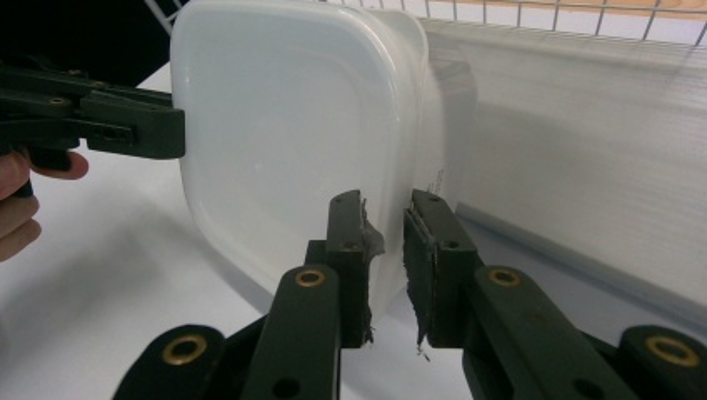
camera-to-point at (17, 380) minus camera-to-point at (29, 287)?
-5 cm
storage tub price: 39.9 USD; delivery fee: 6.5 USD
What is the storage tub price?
The storage tub price is 39.9 USD.
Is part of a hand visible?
Yes, some fingers can be seen at the left edge.
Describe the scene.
A dark gripper with worn jaw pads reaches towards a whitish plastic container with rounded corners on a pale surface. Another dark gripper, with a person's fingers by it, comes in from the left and touches the container. A pale panel and white wire mesh are behind.
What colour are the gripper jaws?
Dark green to black
